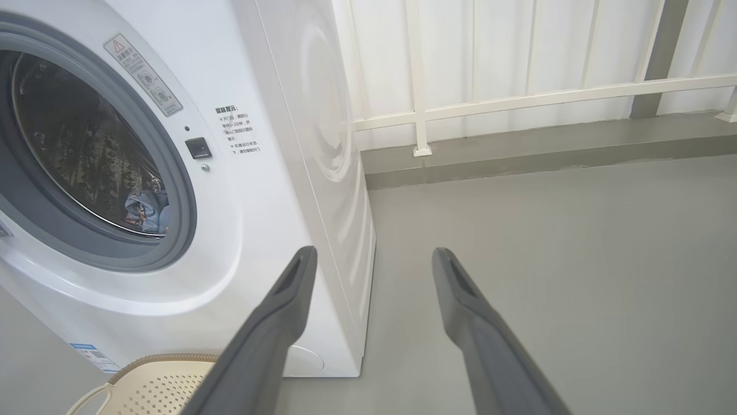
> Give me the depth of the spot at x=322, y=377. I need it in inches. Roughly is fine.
~20in
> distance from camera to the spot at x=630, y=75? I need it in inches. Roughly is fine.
~41in
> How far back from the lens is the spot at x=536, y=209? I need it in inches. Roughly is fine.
~33in
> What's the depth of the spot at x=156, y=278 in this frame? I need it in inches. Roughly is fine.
~17in
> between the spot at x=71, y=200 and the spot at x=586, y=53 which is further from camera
the spot at x=586, y=53
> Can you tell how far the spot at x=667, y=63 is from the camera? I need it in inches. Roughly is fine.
~39in
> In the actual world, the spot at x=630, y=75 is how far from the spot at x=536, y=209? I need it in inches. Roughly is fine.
~26in
